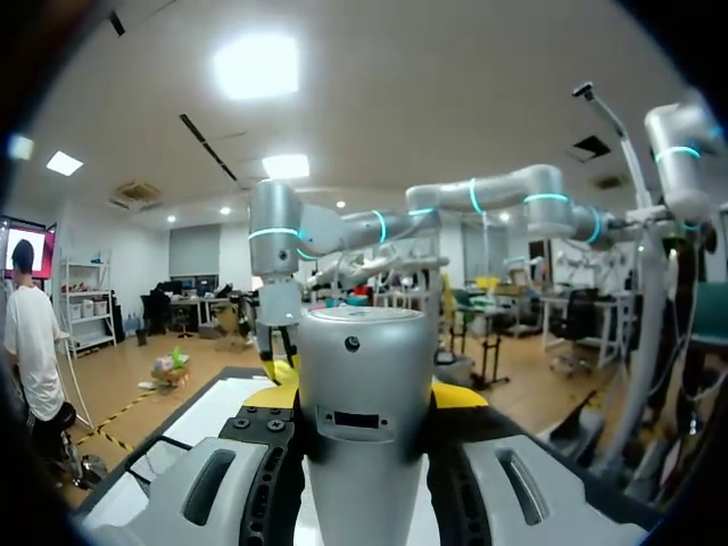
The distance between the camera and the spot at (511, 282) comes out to 12.9 ft.
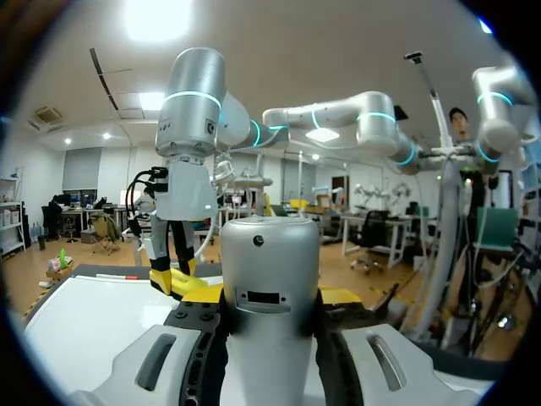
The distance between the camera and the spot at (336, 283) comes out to 6.4 ft.
